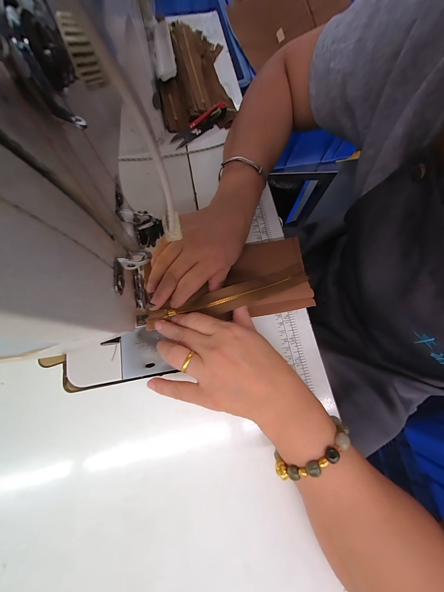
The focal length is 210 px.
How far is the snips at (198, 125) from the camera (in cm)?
33.4
